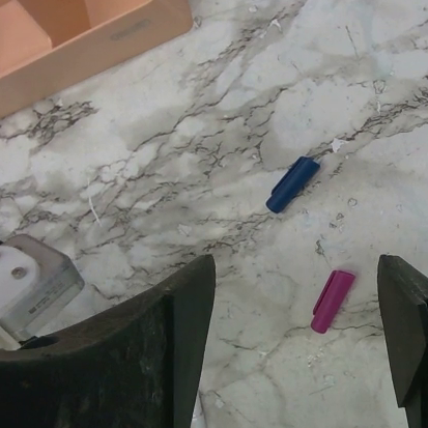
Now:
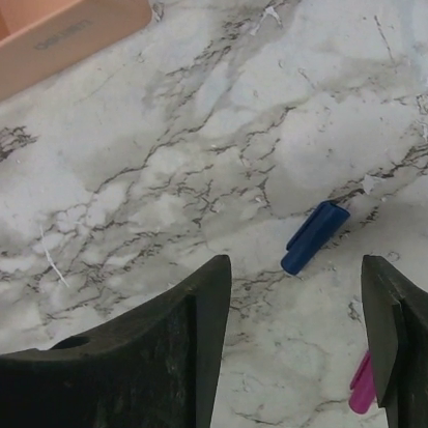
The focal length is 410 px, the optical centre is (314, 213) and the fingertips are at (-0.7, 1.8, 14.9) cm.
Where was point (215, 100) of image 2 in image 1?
[230, 83]
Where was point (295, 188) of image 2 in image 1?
[282, 148]
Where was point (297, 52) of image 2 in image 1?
[291, 50]
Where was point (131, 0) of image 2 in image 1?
[180, 10]
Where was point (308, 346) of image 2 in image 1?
[282, 278]
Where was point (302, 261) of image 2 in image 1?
[282, 204]
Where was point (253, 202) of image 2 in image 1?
[250, 159]
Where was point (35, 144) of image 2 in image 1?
[96, 114]
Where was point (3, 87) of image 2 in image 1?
[82, 70]
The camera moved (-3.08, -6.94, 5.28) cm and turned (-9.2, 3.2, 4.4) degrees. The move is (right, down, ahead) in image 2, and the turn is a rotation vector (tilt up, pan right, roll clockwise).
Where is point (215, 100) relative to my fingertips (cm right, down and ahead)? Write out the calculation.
Same point in image 1: (230, 83)
Lens distortion: small
With the camera's turn undone = (230, 83) rotated by (9.2, -3.2, -4.4) degrees = (186, 12)
Parallax in y = 12 - 100 = -88 px
Pixels from centre = 12 - 213 = -201 px
Depth = (focal length * move down - pixels from centre * move ahead) / parallax = (410 * (-6.94) - (-201) * 5.28) / (-88) = (-2845.4 - (-1061.28)) / (-88) = -1784.12 / (-88) = 20.3 cm
Right of the camera = (x - centre x) * depth / focal length = (215 - 314) * 20.3 / 410 = -4.9 cm
Down from the camera = (y - centre y) * depth / focal length = (100 - 213) * 20.3 / 410 = -5.6 cm
From the fingertips = (right, down, depth) - fingertips = (-4.9, -5.6, 20.3) - (-0.7, 1.8, 14.9) = (-4.2, -7.4, 5.4) cm
Between the fingers? no
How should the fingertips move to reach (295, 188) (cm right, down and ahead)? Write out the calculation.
Same point in image 1: (282, 148)
Lens distortion: small
With the camera's turn undone = (282, 148) rotated by (9.2, -3.2, -4.4) degrees = (249, 81)
Parallax in y = 81 - 188 = -107 px
Pixels from centre = 81 - 213 = -132 px
Depth = (focal length * move down - pixels from centre * move ahead) / parallax = (410 * (-6.94) - (-132) * 5.28) / (-107) = (-2845.4 - (-696.96)) / (-107) = -2148.44 / (-107) = 20.1 cm
Right of the camera = (x - centre x) * depth / focal length = (295 - 314) * 20.1 / 410 = -0.9 cm
Down from the camera = (y - centre y) * depth / focal length = (188 - 213) * 20.1 / 410 = -1.2 cm
From the fingertips = (right, down, depth) - fingertips = (-0.9, -1.2, 20.1) - (-0.7, 1.8, 14.9) = (-0.2, -3.0, 5.2) cm
Between the fingers? no
